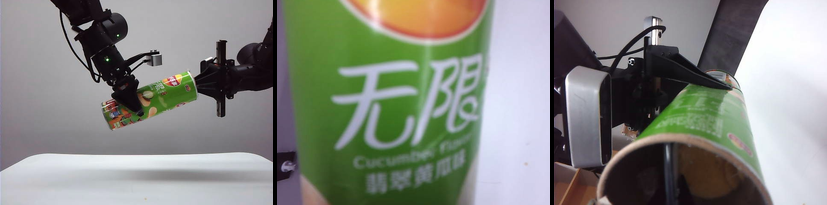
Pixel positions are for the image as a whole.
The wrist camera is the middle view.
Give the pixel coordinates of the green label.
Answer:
[389,86]

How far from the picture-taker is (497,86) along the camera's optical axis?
0.257 meters

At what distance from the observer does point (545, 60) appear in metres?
0.252

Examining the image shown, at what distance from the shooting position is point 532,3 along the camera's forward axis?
270 mm

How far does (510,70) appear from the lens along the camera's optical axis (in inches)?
10.15

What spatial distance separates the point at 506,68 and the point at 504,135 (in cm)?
8.3

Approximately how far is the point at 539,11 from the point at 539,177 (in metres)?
0.203

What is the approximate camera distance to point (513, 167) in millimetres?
235

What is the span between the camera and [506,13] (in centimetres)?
27.4

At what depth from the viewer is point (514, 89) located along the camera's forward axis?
0.252 metres

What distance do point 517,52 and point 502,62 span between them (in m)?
0.022

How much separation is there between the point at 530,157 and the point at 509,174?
0.100 feet

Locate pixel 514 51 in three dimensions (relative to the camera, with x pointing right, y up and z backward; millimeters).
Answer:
(126, 64, -262)

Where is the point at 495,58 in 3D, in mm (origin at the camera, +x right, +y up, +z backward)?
(104, 55, -265)

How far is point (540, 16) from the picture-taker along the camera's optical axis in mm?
265
